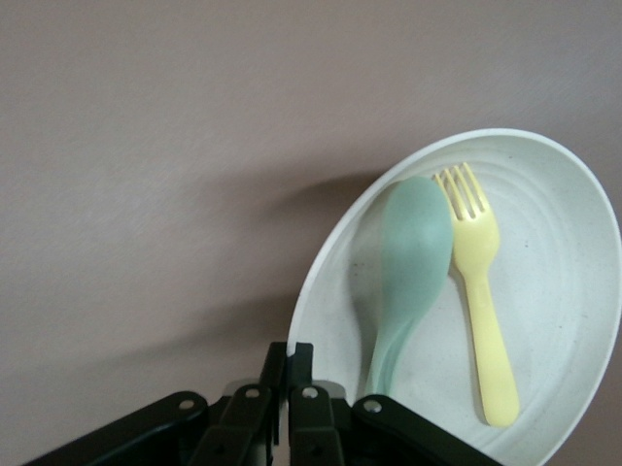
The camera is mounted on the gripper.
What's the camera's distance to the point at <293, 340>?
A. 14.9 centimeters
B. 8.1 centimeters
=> A. 14.9 centimeters
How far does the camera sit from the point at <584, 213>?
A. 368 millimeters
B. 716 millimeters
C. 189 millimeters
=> C. 189 millimeters
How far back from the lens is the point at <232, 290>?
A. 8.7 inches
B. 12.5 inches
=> A. 8.7 inches
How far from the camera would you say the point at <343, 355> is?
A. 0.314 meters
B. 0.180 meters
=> B. 0.180 meters
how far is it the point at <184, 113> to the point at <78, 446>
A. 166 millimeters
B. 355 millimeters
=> A. 166 millimeters
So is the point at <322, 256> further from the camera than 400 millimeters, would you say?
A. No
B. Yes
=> A. No
